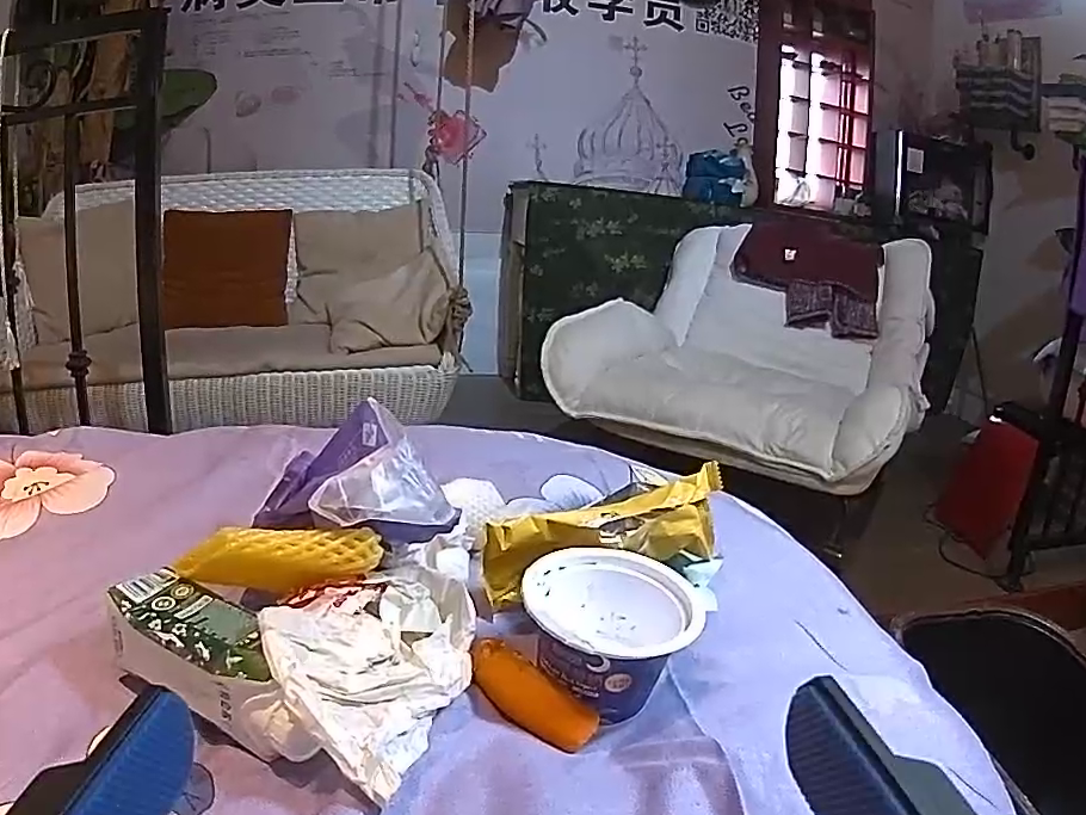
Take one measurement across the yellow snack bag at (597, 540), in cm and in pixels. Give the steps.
True span ≈ 13.3 cm
Edge pixels: (482, 571), (710, 510)
Span in the image = √((710 − 482)² + (571 − 510)²) = 236 px
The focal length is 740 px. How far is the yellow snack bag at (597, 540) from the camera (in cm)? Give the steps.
Distance = focal length × true span / span in the image = 740 × 13.3 / 236 = 41.7 cm
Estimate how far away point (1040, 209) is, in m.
2.086
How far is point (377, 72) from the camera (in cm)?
235.7
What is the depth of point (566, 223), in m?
2.264
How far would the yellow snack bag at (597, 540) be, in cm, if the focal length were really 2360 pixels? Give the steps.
Distance = focal length × true span / span in the image = 2360 × 13.3 / 236 = 133.0 cm
